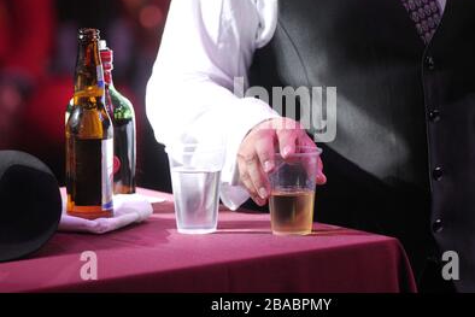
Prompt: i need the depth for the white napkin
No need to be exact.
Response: 1.5 metres

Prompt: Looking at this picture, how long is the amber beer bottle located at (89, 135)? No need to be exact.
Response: 0.2 metres

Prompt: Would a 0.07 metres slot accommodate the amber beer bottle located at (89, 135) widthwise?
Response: yes

